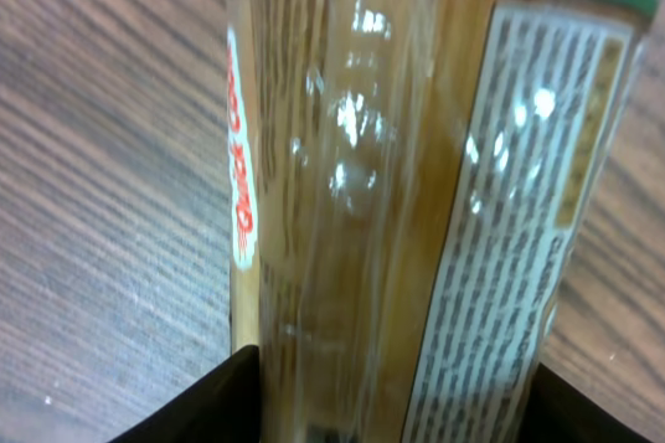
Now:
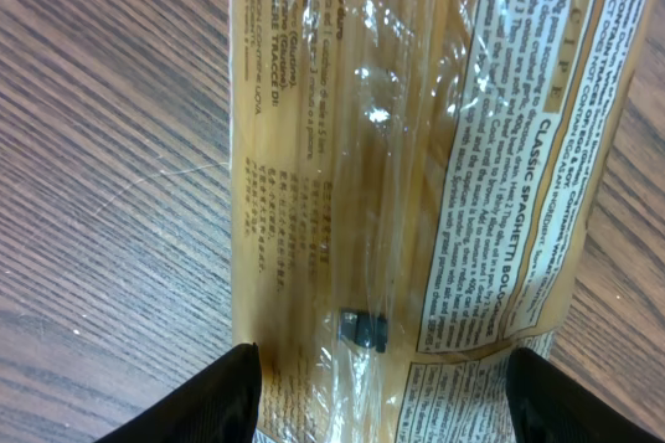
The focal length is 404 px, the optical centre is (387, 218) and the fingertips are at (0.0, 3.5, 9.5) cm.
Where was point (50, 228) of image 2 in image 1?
[20, 298]
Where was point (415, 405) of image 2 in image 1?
out of view
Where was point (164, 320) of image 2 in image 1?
[140, 388]
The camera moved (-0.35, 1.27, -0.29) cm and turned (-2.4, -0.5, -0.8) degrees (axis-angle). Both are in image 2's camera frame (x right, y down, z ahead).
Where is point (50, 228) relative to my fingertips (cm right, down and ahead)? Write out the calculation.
In image 1: (20, 298)
Lens distortion: small
Without the rotation = (20, 298) rotated by (2.4, 0.5, 0.8) degrees = (28, 275)
Shift in y = 275 − 228 = 47 px
Pixels from centre = 275 − 218 = 57 px
Depth = (focal length × move down − pixels from centre × move ahead) / shift = (404 × 1.27 − 57 × (-0.29)) / 47 = (513.08 − (-16.53)) / 47 = 529.61 / 47 = 11.3 cm
Right of the camera = (x − centre x) × depth / focal length = (50 − 387) × 11.3 / 404 = -9.4 cm
Down from the camera = (y − centre y) × depth / focal length = (228 − 218) × 11.3 / 404 = 0.3 cm
Offset = (right, down, depth) − fingertips = (-9.4, 0.3, 11.3) − (0.0, 3.5, 9.5) = (-9.4, -3.2, 1.8) cm
Between the fingers? no
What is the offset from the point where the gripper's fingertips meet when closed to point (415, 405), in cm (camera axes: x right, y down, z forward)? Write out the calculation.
In image 1: out of view, so can't triangulate
Depth ≈ 9.3 cm
Right of the camera = (x − centre x) × depth / focal length = (415 − 387) × 9.3 / 404 = 0.6 cm
Down from the camera = (y − centre y) × depth / focal length = (405 − 218) × 9.3 / 404 = 4.3 cm
Offset = (right, down, depth) − fingertips = (0.6, 4.3, 9.3) − (0.0, 3.5, 9.5) = (0.6, 0.8, -0.2) cm
Between the fingers? yes
